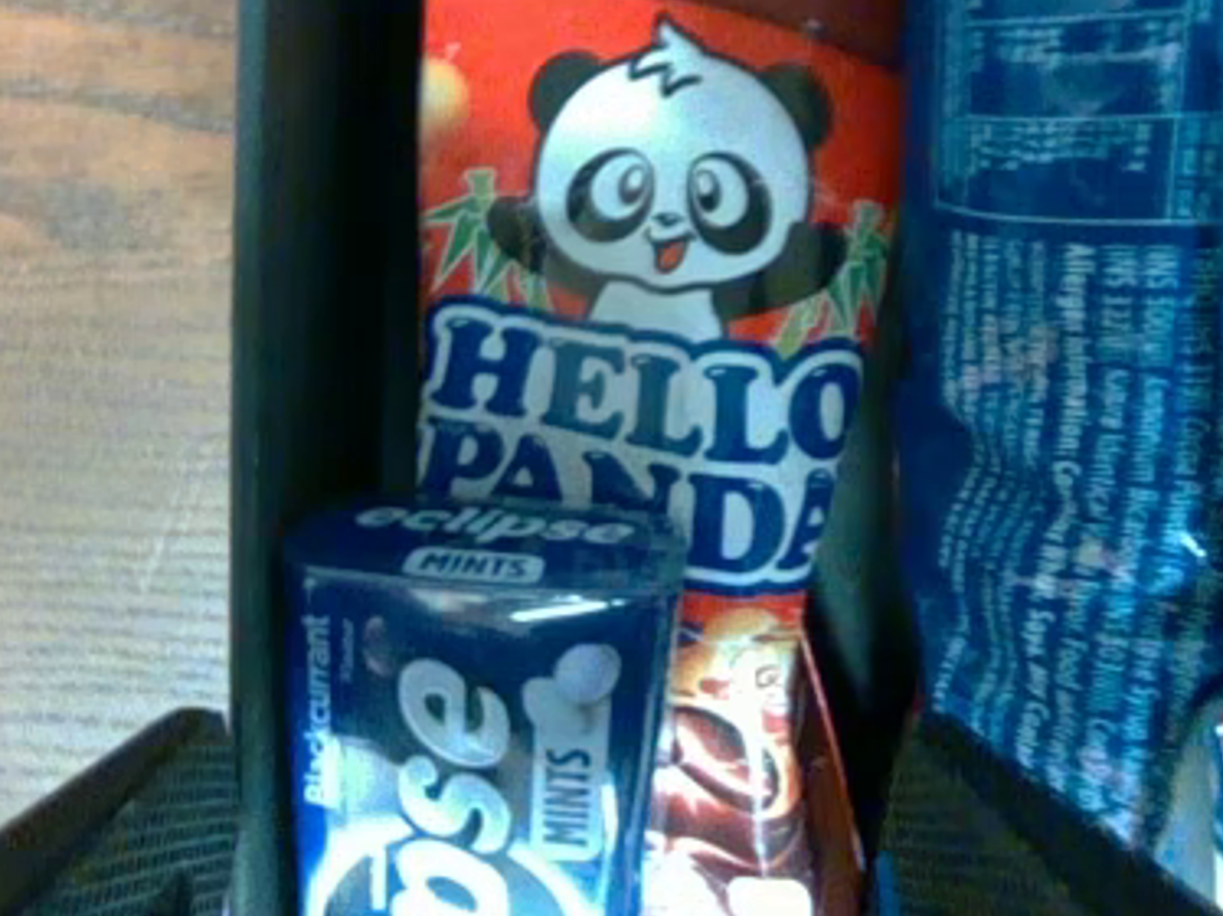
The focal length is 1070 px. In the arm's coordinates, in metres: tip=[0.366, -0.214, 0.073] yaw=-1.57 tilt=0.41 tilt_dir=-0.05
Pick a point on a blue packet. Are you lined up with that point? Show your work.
Blue packet: at (485, 610)
Going straight down, the gripper lands at: (543, 749)
Offset right in the picture ~ -0.005 m
Offset up in the picture ~ 0.013 m
Picture right, in the arm's axes = (cos(yaw), sin(yaw)) = (cos(-1.57), sin(-1.57)) = (0.001, -1.000)
Picture up, in the arm's axes = (-sin(yaw), cos(yaw)) = (1.000, 0.001)
Move = offset right * picture right + offset up * picture up = -0.005 * (0.001, -1.000) + 0.013 * (1.000, 0.001) = (0.013, 0.005) m
Goal = tip + move = (0.366, -0.214) + (0.013, 0.005) = (0.379, -0.209) m
Length of the move = sqrt(0.013**2 + 0.005**2) = 0.014 m
Lined up (within 0.02 m)? 0.014 < 0.02, so yes
